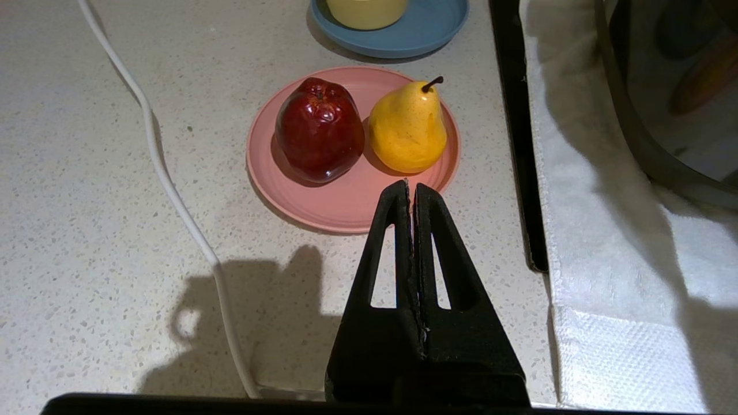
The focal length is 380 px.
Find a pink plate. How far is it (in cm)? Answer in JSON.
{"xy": [334, 206], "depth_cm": 34.2}
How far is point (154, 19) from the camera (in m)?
0.477
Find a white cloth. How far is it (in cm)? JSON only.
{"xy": [644, 245], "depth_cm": 31.8}
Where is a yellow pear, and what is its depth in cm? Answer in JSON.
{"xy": [406, 117], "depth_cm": 30.1}
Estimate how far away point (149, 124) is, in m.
0.393
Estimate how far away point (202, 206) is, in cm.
34.9
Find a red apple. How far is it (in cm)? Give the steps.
Pixel: (319, 121)
Edge pixels: (296, 88), (343, 172)
Span in pixels = √((343 − 296)² + (172 − 88)²) = 96 px
Real span ≈ 7.8 cm
Distance = focal length × real span ÷ span in pixels = 380 × 7.8 ÷ 96 = 30.9 cm
